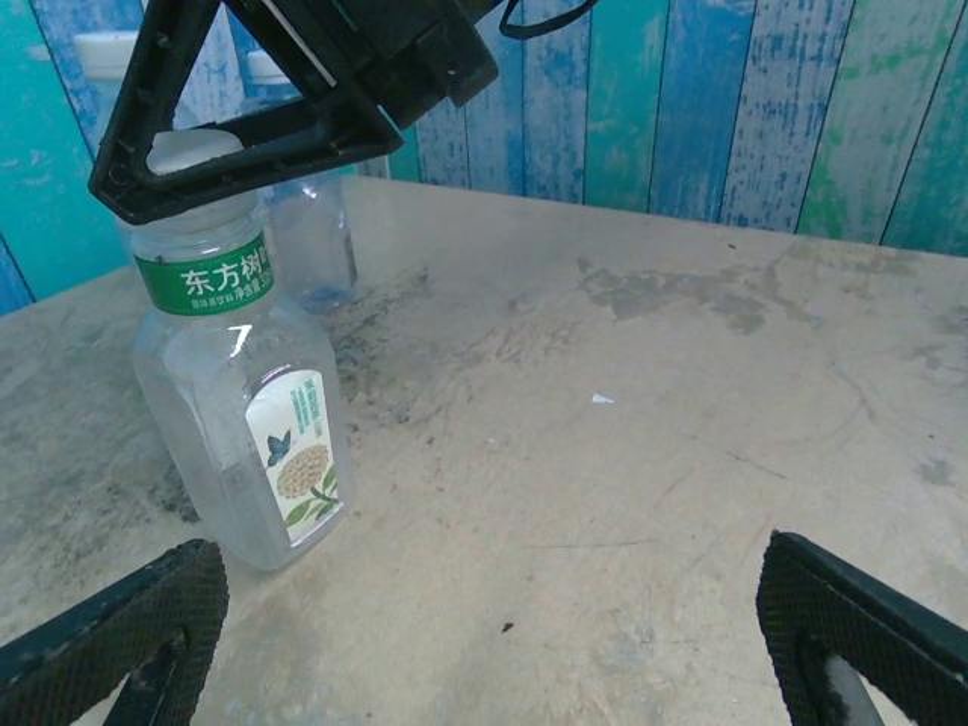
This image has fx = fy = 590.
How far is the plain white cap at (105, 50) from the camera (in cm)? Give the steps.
Physical span ≈ 2.0 cm
Opposite edges: (105, 32), (105, 79)
Span in pixels = 79 - 32 = 47 px
Depth = focal length * physical span / span in pixels = 590 * 2.0 / 47 = 25.1 cm
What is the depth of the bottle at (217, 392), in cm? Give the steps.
Physical span ≈ 6.7 cm
Opposite edges: (157, 420), (328, 343)
Span in pixels = sqrt((328 - 157)^2 + (420 - 343)^2) = 188 px
Depth = focal length * physical span / span in pixels = 590 * 6.7 / 188 = 21.0 cm
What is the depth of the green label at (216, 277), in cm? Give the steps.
Physical span ≈ 3.7 cm
Opposite edges: (149, 291), (269, 267)
Span in pixels = sqrt((269 - 149)^2 + (291 - 267)^2) = 122 px
Depth = focal length * physical span / span in pixels = 590 * 3.7 / 122 = 17.9 cm
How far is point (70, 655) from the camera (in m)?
0.063
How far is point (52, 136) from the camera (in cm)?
49.4
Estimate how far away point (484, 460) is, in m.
0.318
